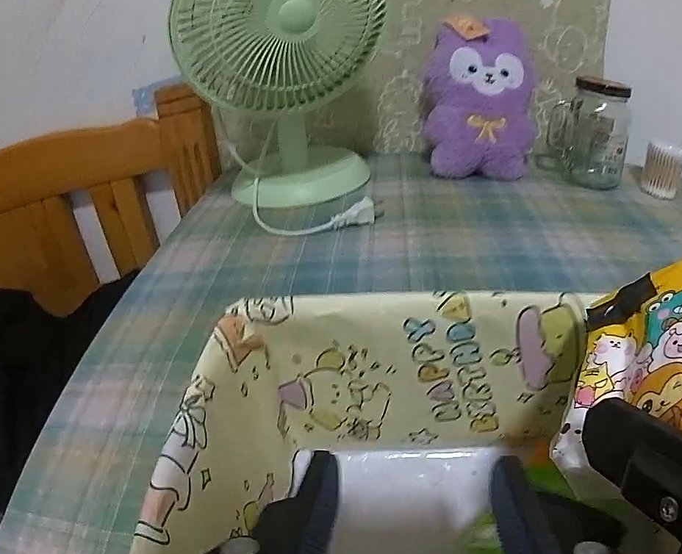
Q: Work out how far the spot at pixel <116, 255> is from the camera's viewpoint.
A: The distance from the camera to the spot at pixel <116, 255> is 29.2 inches.
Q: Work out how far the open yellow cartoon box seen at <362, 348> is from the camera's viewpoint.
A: The distance from the camera to the open yellow cartoon box seen at <362, 348> is 7.0 inches.
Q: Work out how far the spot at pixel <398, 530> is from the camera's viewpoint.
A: The distance from the camera to the spot at pixel <398, 530> is 7.0 inches.
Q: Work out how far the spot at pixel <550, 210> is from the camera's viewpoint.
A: The distance from the camera to the spot at pixel <550, 210> is 18.0 inches.
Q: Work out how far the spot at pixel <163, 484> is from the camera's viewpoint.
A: The distance from the camera to the spot at pixel <163, 484> is 4.4 inches.
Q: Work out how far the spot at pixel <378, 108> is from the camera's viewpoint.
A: The distance from the camera to the spot at pixel <378, 108> is 24.2 inches.
